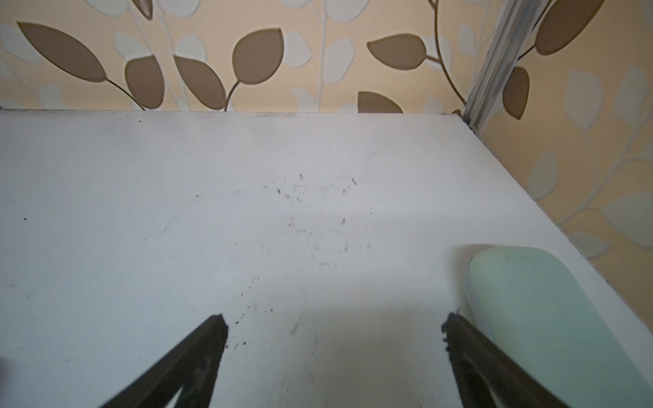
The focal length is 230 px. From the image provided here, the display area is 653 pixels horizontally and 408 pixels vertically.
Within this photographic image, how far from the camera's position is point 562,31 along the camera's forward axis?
0.326m

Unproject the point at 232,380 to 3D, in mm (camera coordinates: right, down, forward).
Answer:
(-70, 117, 156)

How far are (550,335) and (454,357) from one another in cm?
10.6

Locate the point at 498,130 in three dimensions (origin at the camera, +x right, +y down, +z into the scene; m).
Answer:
(0.315, -0.122, 0.442)

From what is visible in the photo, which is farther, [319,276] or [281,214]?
[281,214]

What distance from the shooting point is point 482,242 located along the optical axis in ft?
0.795

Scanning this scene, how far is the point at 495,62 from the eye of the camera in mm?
412

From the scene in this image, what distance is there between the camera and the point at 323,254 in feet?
0.743

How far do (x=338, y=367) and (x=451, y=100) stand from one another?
1.615 feet

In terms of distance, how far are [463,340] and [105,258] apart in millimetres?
296

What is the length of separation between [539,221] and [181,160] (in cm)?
46.7

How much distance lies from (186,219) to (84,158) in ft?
0.716

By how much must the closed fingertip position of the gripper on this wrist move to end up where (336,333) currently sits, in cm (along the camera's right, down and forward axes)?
(0.2, 4.8, 8.4)

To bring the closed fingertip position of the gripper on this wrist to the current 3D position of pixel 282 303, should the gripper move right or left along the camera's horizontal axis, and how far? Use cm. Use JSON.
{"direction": "left", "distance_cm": 4.2}

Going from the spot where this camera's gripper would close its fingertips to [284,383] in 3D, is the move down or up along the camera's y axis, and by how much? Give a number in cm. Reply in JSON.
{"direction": "down", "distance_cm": 6.8}

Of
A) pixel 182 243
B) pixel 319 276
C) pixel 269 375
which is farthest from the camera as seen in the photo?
pixel 182 243

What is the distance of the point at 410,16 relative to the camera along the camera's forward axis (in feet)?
1.257

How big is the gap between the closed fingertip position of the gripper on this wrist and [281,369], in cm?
9.9

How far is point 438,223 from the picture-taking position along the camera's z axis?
258 mm

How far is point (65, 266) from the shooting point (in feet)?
0.692

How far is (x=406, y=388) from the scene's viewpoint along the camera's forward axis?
0.156 metres

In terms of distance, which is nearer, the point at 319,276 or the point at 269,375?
the point at 269,375

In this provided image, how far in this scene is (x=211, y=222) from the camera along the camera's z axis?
0.251 metres

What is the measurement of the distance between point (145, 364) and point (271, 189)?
185 mm

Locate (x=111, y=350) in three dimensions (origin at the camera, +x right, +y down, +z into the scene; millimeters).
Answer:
(-163, 104, 167)

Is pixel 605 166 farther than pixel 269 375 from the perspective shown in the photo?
Yes

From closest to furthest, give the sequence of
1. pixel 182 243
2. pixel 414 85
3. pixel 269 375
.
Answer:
1. pixel 269 375
2. pixel 182 243
3. pixel 414 85
